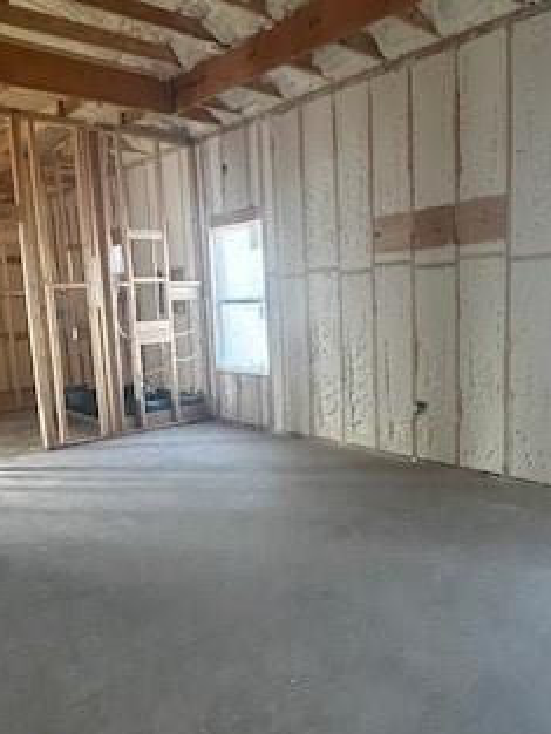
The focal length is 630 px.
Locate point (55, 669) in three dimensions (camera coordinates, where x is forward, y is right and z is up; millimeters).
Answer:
(2275, -775, -1090)

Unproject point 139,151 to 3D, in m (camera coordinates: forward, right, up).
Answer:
(7.29, -1.47, 2.38)

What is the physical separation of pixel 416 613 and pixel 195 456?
126 inches

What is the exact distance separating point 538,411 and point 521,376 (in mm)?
261

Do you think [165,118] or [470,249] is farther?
[165,118]

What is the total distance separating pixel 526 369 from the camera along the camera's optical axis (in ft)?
13.4

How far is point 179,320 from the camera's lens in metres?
7.17

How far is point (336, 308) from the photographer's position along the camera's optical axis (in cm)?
546

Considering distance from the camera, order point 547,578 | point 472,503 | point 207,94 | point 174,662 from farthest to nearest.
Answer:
1. point 207,94
2. point 472,503
3. point 547,578
4. point 174,662

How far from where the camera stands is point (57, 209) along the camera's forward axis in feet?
29.2

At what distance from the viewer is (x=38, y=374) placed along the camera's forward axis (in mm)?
6043

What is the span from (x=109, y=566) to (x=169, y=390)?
13.0 ft

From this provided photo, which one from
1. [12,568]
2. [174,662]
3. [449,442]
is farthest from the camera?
[449,442]

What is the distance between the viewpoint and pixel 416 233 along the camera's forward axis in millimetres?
4691

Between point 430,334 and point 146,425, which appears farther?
point 146,425

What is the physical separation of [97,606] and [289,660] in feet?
3.21

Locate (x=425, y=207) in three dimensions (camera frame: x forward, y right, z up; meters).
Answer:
(4.62, 1.13, 1.17)

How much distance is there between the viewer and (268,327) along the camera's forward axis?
6208 mm

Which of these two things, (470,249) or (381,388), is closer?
(470,249)

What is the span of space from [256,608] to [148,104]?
4823 mm

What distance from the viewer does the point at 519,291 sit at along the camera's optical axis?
410cm

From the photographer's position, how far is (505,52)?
4.02m

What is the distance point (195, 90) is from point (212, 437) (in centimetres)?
316
